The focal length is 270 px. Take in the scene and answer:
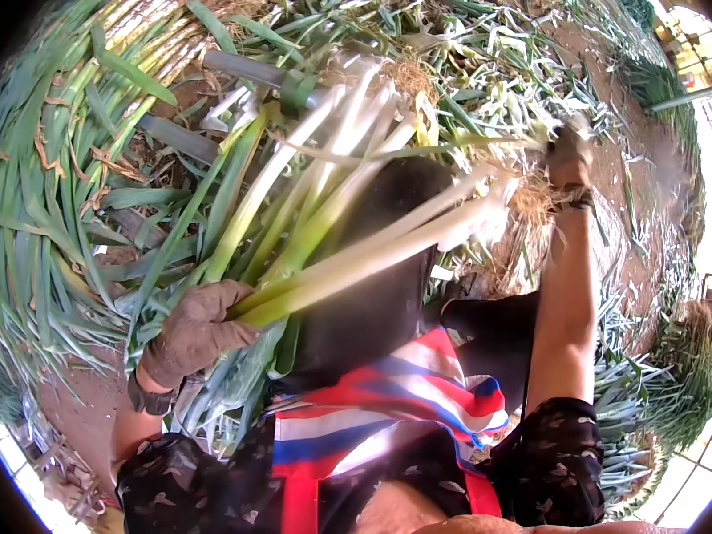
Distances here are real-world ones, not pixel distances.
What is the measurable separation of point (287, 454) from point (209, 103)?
933 mm

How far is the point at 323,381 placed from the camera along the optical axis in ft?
1.104

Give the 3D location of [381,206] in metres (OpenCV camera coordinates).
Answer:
(0.036, -0.086, 0.380)

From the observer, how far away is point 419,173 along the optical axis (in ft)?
1.268

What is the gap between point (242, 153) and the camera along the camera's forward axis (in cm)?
38.6

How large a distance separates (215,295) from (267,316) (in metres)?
0.053

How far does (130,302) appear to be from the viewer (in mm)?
372

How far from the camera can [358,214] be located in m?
0.372

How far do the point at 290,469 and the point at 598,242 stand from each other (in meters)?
1.385

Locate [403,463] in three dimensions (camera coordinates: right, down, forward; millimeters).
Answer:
(42, 184, 204)

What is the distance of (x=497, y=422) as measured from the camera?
33.3 centimetres

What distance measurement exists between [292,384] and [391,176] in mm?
324

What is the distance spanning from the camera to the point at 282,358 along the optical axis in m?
0.347

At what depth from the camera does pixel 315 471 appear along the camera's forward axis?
171mm

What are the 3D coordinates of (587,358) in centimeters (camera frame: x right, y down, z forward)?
(26.7, 10.9, 21.9)

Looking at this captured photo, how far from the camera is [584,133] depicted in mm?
816

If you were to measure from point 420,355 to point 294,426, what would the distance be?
219mm
